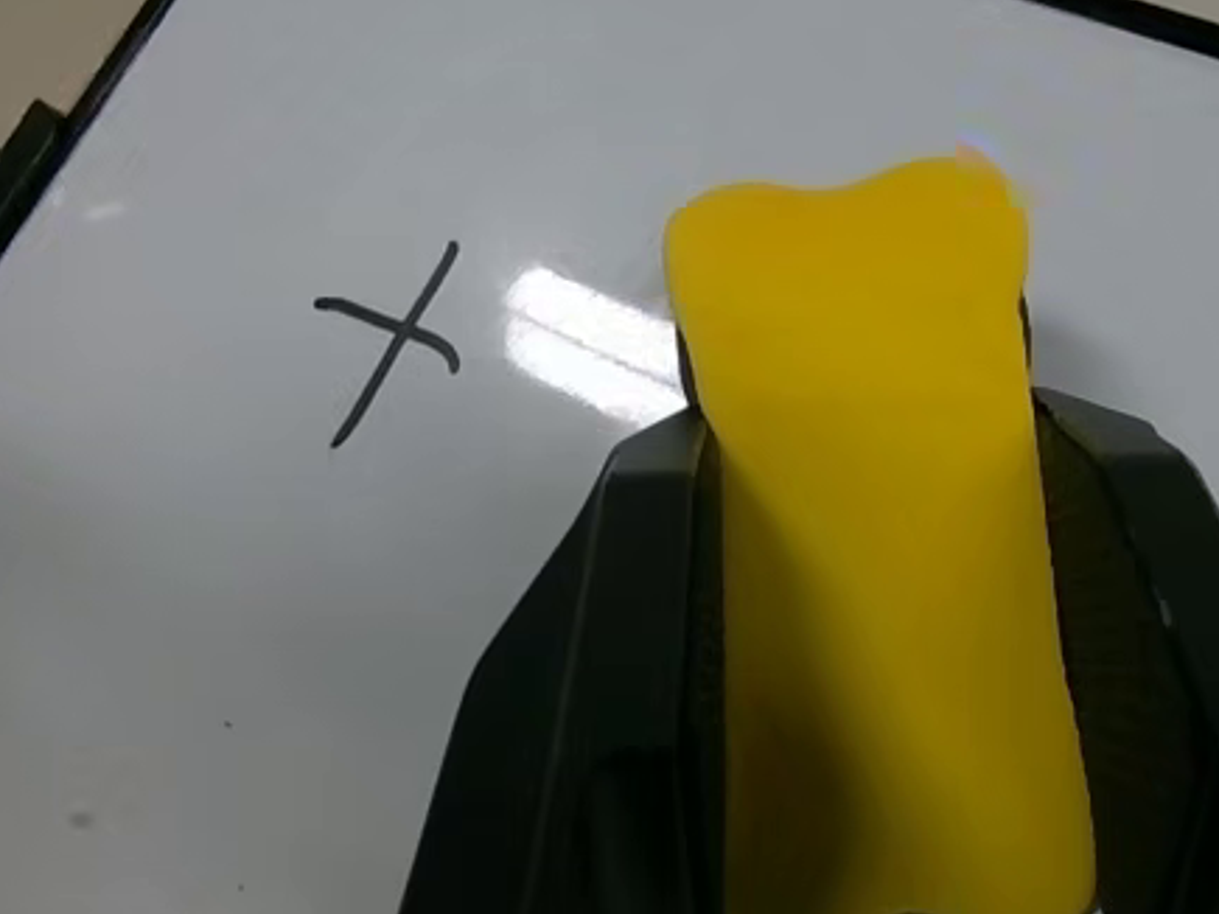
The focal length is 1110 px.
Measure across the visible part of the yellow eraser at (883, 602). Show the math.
True span ≈ 6.3 cm
Opposite edges: (846, 189), (911, 913)
Span in the image = √((911 - 846)² + (913 - 189)²) = 727 px
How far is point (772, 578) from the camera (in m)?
0.091
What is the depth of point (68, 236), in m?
0.147
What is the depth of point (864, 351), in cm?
9.8
